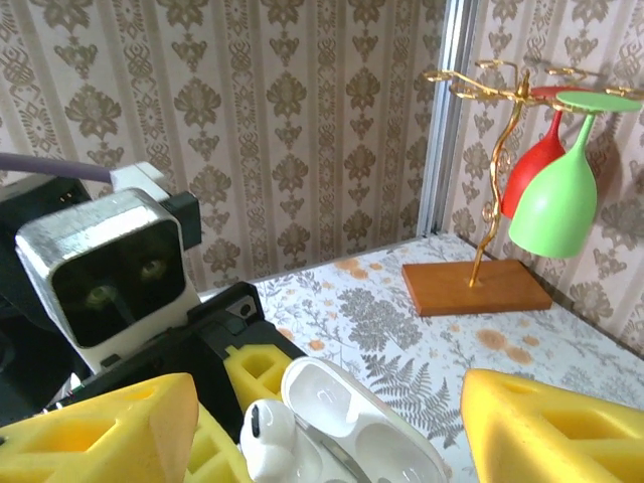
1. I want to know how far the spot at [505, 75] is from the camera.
Maybe 65.8 centimeters.
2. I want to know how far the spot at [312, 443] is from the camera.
Maybe 12.2 centimeters.
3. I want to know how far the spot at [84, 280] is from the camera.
Maybe 11.3 centimeters.
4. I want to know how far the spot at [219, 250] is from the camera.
Maybe 71.9 centimeters.
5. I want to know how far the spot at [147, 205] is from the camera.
Maybe 12.9 centimeters.
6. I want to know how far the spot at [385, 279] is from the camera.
Maybe 69.1 centimeters.
